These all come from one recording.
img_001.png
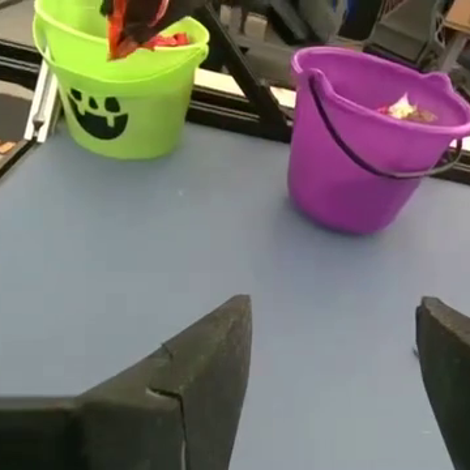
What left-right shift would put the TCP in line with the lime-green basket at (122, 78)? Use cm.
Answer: Left 15.5 cm.
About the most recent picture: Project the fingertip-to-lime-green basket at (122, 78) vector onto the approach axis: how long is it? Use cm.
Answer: 27.6 cm.
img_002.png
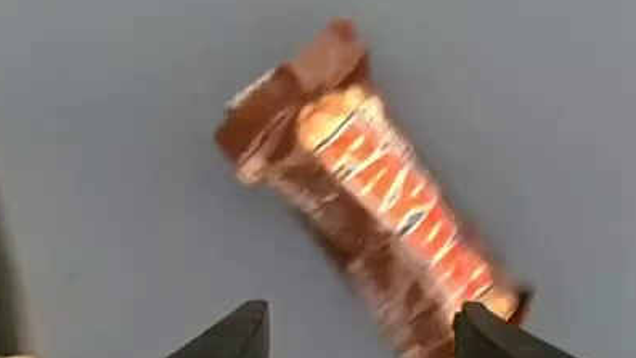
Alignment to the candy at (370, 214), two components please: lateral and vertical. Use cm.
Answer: Right 0.2 cm, then up 1.6 cm.
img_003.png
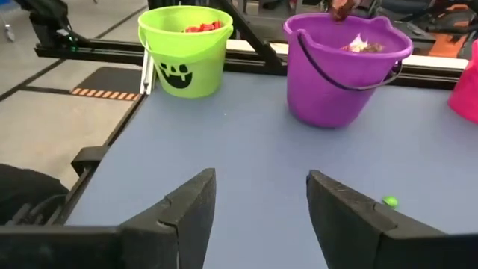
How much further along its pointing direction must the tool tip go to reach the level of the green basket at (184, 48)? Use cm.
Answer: 27.1 cm.
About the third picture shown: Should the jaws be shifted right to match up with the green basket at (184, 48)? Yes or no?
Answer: No.
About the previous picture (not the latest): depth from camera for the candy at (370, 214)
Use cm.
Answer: 12.1 cm.
